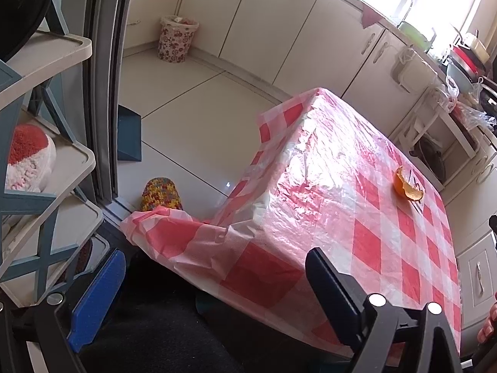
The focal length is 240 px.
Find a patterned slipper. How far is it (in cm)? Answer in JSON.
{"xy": [159, 193], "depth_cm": 59.0}
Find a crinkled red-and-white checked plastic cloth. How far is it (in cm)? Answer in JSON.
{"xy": [316, 186], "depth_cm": 25.8}
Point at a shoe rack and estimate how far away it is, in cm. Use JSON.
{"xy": [72, 223], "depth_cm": 38.3}
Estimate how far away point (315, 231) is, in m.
0.21
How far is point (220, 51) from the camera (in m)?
1.26
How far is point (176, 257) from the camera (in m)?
0.20
